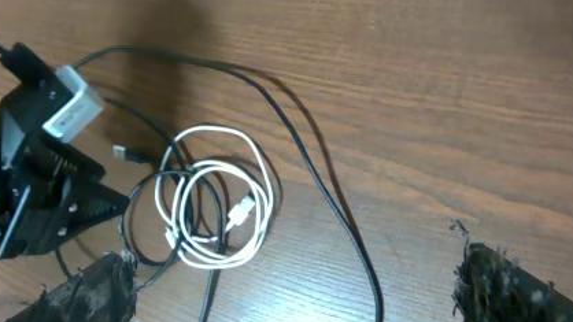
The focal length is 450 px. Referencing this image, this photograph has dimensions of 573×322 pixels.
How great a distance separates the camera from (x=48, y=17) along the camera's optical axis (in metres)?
0.50

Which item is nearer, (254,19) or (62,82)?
(62,82)

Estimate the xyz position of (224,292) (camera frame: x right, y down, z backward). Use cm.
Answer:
(-5.5, 11.5, -39.9)

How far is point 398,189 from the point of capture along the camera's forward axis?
356mm

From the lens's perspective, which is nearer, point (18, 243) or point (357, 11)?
point (18, 243)

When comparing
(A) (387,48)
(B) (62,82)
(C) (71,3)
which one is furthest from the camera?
(C) (71,3)

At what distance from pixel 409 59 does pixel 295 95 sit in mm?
101

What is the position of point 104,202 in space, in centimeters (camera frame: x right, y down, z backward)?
(-14.6, 3.3, -35.8)

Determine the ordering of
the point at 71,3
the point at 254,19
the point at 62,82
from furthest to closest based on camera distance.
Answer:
the point at 71,3, the point at 254,19, the point at 62,82

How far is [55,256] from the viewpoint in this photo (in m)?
0.47

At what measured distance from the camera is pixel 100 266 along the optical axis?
9.0 cm

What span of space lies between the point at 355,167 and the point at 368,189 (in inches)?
0.80

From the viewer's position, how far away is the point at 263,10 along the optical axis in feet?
1.34

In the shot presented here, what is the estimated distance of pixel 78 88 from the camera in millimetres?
300

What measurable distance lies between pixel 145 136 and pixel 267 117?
131 mm

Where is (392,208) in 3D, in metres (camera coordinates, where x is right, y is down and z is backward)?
(0.084, 0.038, -0.356)

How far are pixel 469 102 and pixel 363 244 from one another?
0.457ft

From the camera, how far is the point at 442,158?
1.139 feet

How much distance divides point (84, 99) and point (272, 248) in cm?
19.3

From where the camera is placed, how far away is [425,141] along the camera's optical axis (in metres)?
0.35

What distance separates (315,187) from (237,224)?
7.8cm

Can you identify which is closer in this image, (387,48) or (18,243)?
(18,243)

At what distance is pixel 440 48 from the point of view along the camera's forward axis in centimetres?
35.4
